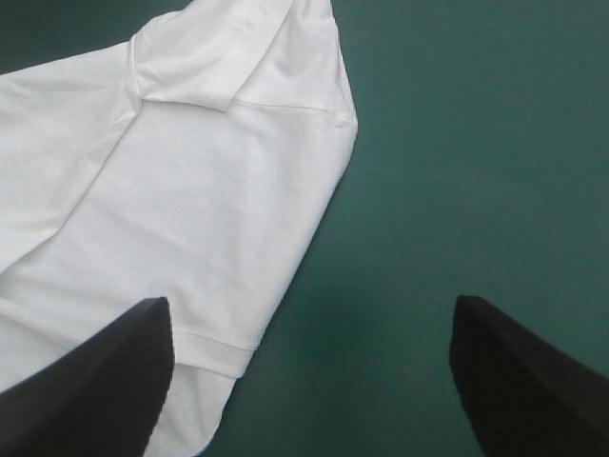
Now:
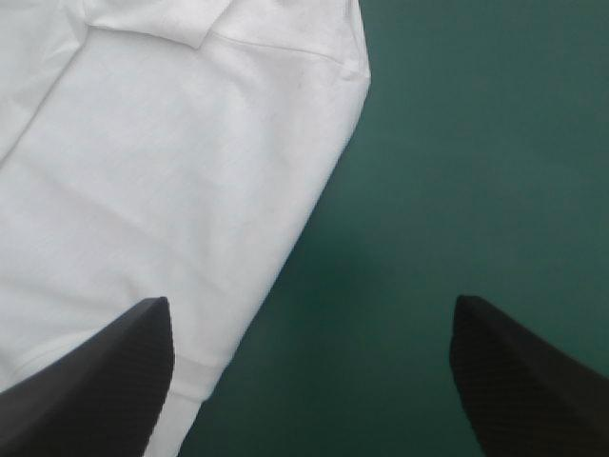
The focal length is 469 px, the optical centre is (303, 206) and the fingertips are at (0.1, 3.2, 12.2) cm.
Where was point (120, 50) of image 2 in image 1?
[166, 116]
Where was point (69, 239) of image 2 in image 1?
[130, 259]
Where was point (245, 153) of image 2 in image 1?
[264, 186]
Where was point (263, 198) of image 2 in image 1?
[279, 218]
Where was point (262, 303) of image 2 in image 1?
[282, 297]
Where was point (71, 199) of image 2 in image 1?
[131, 229]
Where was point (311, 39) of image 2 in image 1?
[310, 99]
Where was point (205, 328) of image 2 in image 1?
[237, 319]
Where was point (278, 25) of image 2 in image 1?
[285, 90]
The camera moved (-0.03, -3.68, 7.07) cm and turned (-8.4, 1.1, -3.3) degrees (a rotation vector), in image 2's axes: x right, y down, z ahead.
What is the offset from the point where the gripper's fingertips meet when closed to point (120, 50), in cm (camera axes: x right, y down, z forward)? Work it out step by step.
Same point in image 1: (166, 116)
Lens distortion: small
Without the rotation = (166, 116) rotated by (8.4, -1.1, 3.3) degrees = (158, 33)
Parallax in x = 158 - 120 = 38 px
Pixels from centre = 158 - 303 = -145 px
Depth = (focal length · move right - pixels from centre · move ahead) / parallax = (469 · (-0.03) - (-145) · 7.07) / 38 = (-14.07 - (-1025.15)) / 38 = 1011.08 / 38 = 26.6 cm
Right of the camera = (x - centre x) · depth / focal length = (120 - 303) · 26.6 / 469 = -10.4 cm
Down from the camera = (y - centre y) · depth / focal length = (50 - 206) · 26.6 / 469 = -8.8 cm
From the fingertips = (right, down, depth) - fingertips = (-10.4, -8.8, 26.6) - (0.1, 3.2, 12.2) = (-10.5, -12.0, 14.4) cm
If I closed now, would that point be between the fingertips? no
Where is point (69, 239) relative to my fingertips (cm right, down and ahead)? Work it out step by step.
Same point in image 1: (130, 259)
Lens distortion: small
Without the rotation = (130, 259) rotated by (8.4, -1.1, 3.3) degrees = (120, 180)
Parallax in y = 180 - 239 = -59 px
Pixels from centre = 180 - 206 = -26 px
Depth = (focal length · move down - pixels from centre · move ahead) / parallax = (469 · (-3.68) - (-26) · 7.07) / (-59) = (-1725.92 - (-183.82)) / (-59) = -1542.1 / (-59) = 26.1 cm
Right of the camera = (x - centre x) · depth / focal length = (69 - 303) · 26.1 / 469 = -13.0 cm
Down from the camera = (y - centre y) · depth / focal length = (239 - 206) · 26.1 / 469 = 1.8 cm
From the fingertips = (right, down, depth) - fingertips = (-13.0, 1.8, 26.1) - (0.1, 3.2, 12.2) = (-13.1, -1.4, 13.9) cm
If I closed now, would that point be between the fingertips? no
